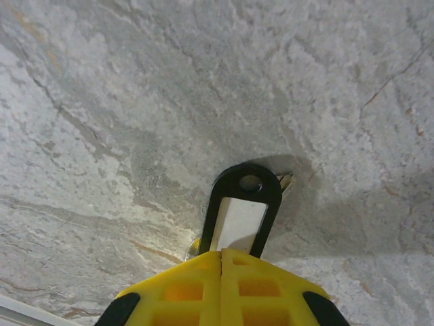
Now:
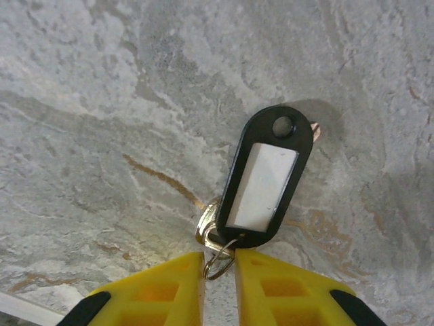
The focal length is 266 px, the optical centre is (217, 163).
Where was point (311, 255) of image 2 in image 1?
hidden
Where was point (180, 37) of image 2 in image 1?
[163, 166]
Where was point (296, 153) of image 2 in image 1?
moved
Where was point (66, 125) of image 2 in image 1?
[86, 223]
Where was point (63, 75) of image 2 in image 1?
[80, 194]
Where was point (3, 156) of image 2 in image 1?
[47, 241]
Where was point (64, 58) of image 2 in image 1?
[79, 184]
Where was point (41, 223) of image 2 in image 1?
[77, 280]
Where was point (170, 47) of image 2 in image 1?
[156, 173]
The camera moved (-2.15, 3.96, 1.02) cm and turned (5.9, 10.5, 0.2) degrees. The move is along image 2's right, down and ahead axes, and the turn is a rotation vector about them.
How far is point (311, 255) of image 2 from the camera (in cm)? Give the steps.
Match in image 1: hidden, so can't triangulate
Estimated depth: about 10.3 cm
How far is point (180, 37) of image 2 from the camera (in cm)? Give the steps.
Match in image 1: (163, 166)
Lens distortion: small
Corrected for the turn = (163, 166) rotated by (-5.9, -10.5, -0.2) degrees = (109, 195)
Disparity in y = 195 - 37 = 158 px
Pixels from centre = 195 - 163 = 32 px
Depth = (focal length * move down - pixels from centre * move ahead) / disparity = (266 * 3.96 - 32 * 1.02) / 158 = (1053.36 - 32.64) / 158 = 1020.72 / 158 = 6.5 cm
